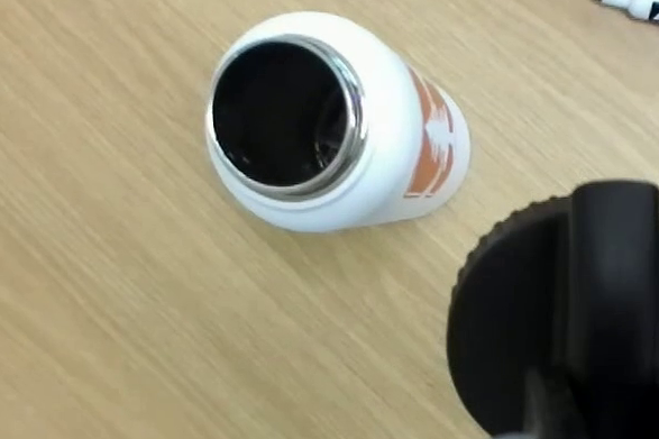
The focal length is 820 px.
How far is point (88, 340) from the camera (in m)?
0.593
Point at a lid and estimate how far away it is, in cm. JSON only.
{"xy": [515, 312], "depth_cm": 19.4}
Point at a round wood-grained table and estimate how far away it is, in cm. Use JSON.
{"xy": [66, 319], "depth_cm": 59.3}
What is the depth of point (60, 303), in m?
0.592
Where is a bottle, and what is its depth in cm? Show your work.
Pixel: (389, 138)
Edge pixels: (259, 218), (397, 54)
Apparent span = √((397 - 259)² + (218 - 54)²) = 214 px
Physical span ≈ 8.8 cm
Distance = focal length · physical span / apparent span = 820 · 8.8 / 214 = 33.7 cm
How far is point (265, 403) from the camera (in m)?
0.579
